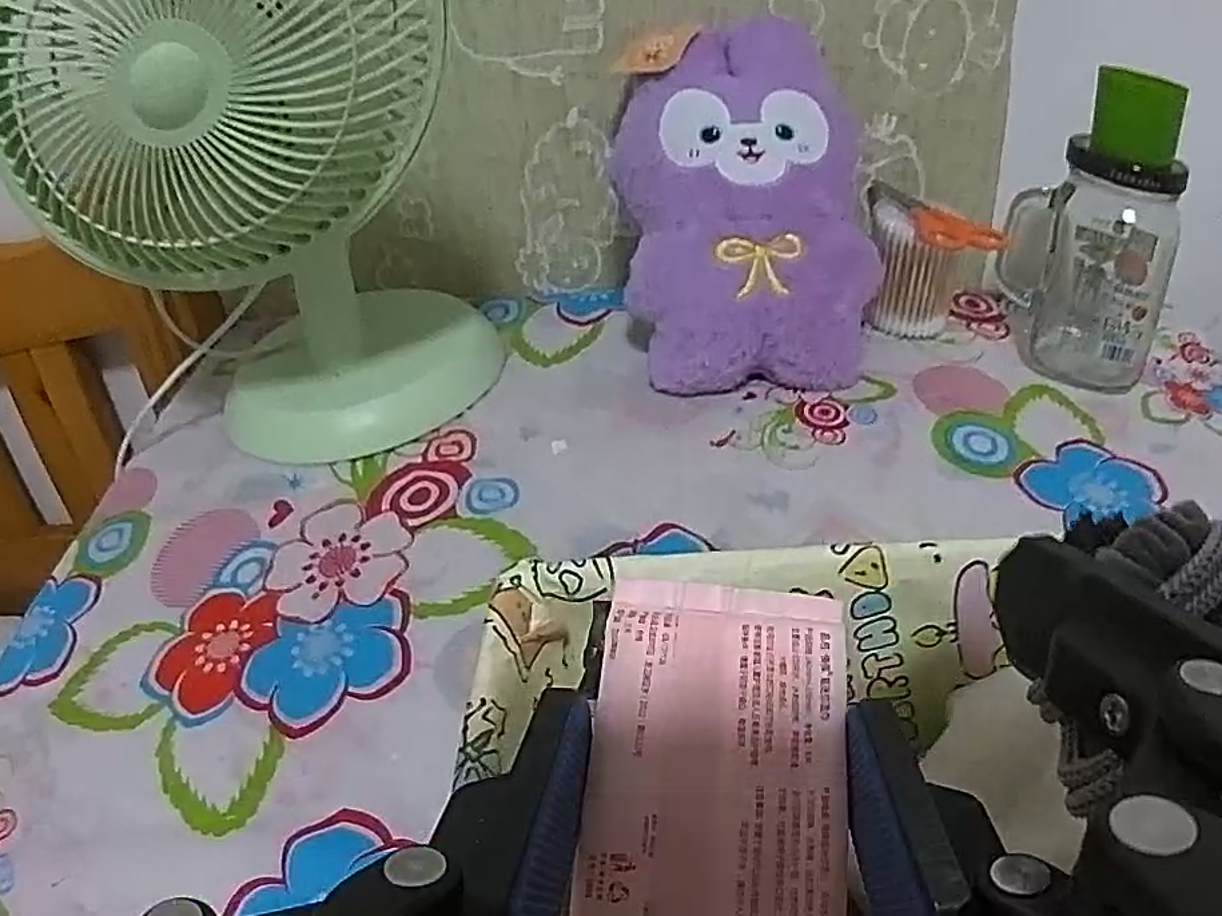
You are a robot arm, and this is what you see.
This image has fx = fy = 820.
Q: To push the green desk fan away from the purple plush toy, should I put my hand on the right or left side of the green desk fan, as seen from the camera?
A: right
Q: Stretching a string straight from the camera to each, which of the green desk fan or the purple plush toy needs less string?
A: the green desk fan
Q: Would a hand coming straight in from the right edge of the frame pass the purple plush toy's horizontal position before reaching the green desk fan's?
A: yes
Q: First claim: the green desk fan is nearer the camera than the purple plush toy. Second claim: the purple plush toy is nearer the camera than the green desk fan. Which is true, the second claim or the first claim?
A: the first claim
